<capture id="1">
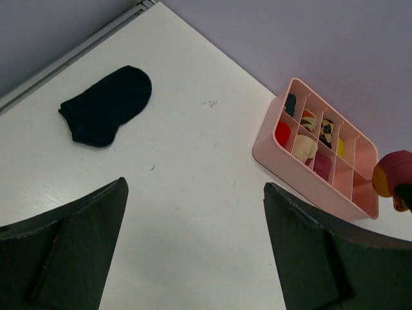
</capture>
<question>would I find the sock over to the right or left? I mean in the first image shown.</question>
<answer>Left</answer>
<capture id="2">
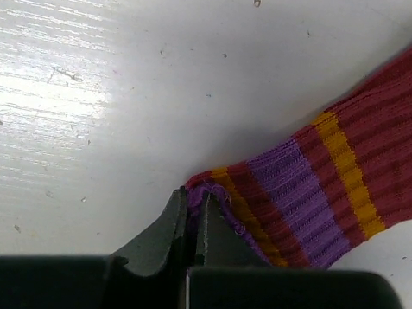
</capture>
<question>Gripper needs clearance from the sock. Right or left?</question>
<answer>Left</answer>
